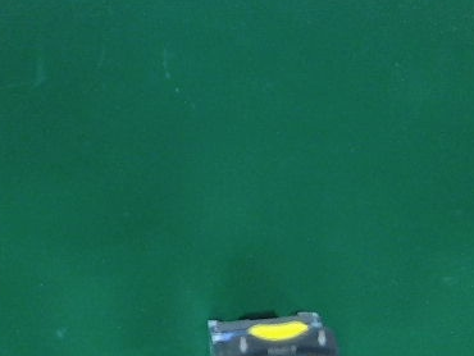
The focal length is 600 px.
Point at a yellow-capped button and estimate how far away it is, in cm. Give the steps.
Position in the image: (286, 331)
Endpoints: (251, 334), (309, 328)
Size in the image = √((309 - 251)² + (334 - 328)²) = 58 px
Actual size ≈ 1.6 cm
Distance = focal length × actual size / size in the image = 600 × 1.6 / 58 = 16.6 cm
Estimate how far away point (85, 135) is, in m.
0.165
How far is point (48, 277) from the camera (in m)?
0.166
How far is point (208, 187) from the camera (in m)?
0.168
